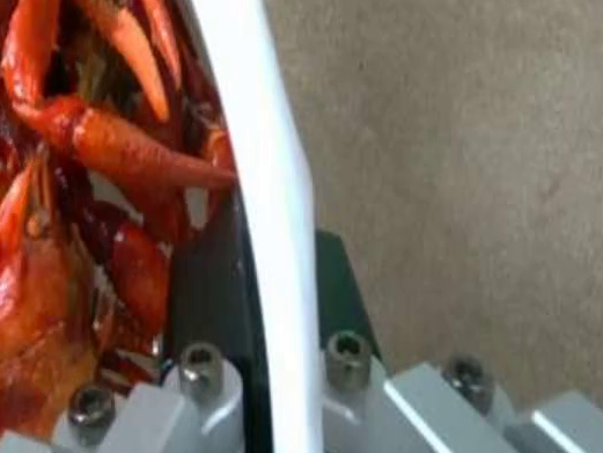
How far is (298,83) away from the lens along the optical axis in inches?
29.42

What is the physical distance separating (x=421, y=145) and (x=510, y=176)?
98mm

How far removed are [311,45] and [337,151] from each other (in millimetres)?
107

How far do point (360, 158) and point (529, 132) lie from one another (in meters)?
0.187

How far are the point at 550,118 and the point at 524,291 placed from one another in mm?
146

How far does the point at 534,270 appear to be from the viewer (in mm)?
686

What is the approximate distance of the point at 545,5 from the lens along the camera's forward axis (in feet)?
2.100

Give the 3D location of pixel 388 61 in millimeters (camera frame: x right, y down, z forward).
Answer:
(104, -150, 707)

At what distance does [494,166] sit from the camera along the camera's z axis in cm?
68.3

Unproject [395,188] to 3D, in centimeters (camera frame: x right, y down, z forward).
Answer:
(11.2, -3.6, 72.2)

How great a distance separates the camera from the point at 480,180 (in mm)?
692

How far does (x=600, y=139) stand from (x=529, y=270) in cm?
12.7

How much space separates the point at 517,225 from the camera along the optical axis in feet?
2.254

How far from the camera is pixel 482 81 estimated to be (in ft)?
2.204

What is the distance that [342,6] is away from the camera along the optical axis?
0.717 metres

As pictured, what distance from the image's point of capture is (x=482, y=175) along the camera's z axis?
27.17 inches

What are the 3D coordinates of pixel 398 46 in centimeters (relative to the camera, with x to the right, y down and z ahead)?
(11.5, -16.2, 70.0)
